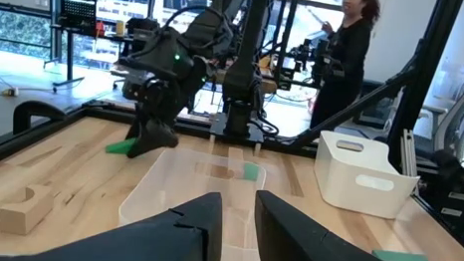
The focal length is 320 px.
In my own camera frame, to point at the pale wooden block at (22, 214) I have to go down.
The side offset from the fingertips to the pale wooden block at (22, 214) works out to 21.2 centimeters to the left.
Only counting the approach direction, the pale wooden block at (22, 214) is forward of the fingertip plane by 20.3 centimeters.
